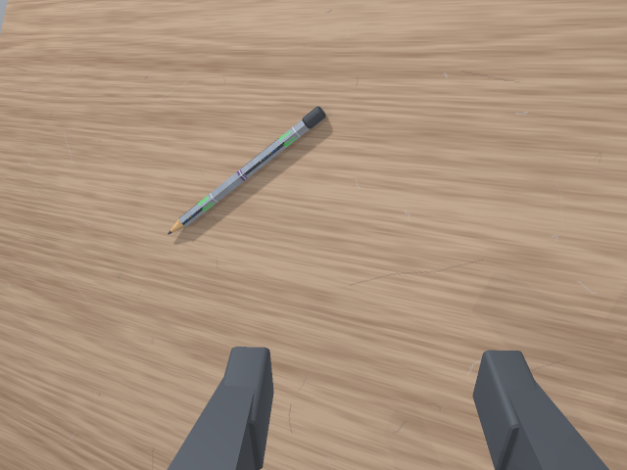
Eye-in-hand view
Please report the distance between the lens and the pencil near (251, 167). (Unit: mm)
244
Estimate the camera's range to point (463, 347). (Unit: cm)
19.8
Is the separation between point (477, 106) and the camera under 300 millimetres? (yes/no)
Yes.
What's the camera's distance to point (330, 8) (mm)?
243
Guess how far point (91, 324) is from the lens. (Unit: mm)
286
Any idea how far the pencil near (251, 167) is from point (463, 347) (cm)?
13.8
